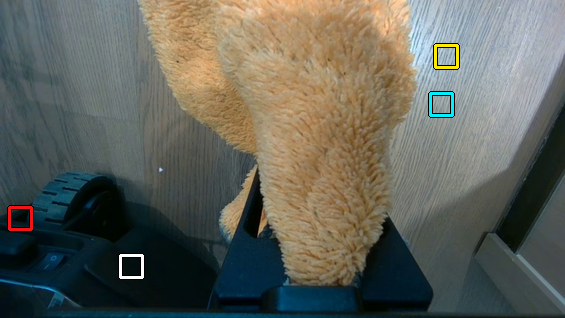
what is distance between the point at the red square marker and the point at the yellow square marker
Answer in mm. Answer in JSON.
{"estimate_mm": 641}

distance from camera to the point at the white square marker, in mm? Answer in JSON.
{"estimate_mm": 345}

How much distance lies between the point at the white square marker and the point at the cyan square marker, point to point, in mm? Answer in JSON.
{"estimate_mm": 488}

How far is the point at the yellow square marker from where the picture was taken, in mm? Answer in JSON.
{"estimate_mm": 404}

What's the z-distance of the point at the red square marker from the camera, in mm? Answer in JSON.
{"estimate_mm": 387}

